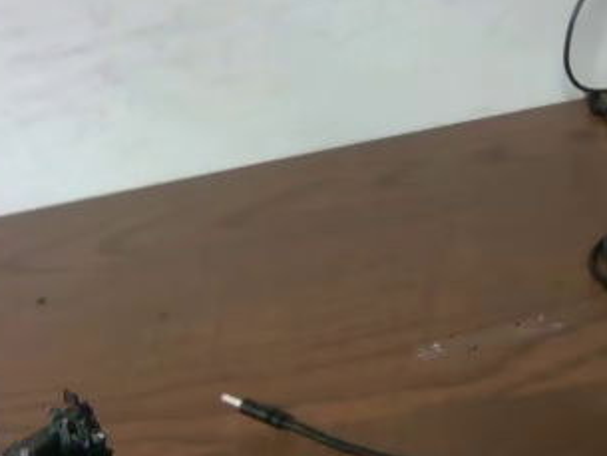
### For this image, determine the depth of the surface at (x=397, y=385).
33.9 centimeters

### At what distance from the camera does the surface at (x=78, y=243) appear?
59.1 centimeters

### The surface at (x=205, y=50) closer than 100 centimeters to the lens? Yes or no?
yes

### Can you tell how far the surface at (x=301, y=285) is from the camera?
44.3 centimeters

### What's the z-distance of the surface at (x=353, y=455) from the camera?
30.9 centimeters

